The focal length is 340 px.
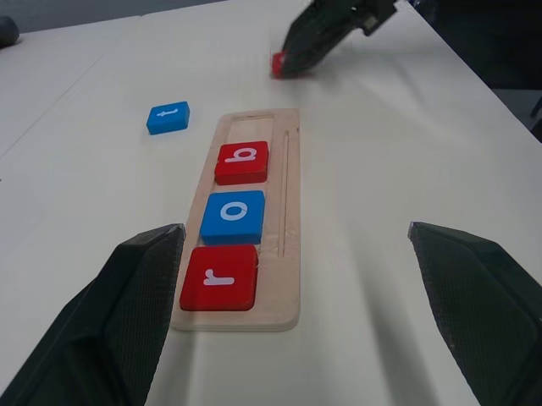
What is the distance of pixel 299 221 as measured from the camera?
161 millimetres

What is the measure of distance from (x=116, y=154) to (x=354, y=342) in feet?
0.668

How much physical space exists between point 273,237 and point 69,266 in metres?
0.106

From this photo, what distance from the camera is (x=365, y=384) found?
11.2cm

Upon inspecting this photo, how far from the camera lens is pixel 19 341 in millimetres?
141

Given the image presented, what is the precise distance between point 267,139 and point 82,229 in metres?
0.122

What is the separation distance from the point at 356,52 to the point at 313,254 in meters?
0.234

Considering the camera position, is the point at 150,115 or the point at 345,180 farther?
the point at 150,115

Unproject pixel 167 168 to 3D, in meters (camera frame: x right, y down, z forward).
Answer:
(-0.067, -0.024, 0.217)

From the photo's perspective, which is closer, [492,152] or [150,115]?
[492,152]

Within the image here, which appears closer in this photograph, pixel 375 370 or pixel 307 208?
pixel 375 370

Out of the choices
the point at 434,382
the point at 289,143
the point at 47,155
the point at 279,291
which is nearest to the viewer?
the point at 434,382

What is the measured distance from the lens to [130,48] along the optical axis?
1.372 feet

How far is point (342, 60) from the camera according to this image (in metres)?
0.298

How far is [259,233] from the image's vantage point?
153 millimetres

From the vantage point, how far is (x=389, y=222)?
0.161m

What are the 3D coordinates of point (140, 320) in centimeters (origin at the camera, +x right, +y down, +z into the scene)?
(-2.8, 2.5, 7.2)

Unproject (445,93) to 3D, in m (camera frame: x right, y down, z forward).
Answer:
(0.128, -0.082, 0.239)

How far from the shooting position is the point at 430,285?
0.305ft

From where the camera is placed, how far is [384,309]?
0.428ft

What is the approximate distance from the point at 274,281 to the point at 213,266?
2.6cm

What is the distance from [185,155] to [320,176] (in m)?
0.095

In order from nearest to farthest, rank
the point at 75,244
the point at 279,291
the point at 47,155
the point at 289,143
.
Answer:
1. the point at 279,291
2. the point at 75,244
3. the point at 289,143
4. the point at 47,155
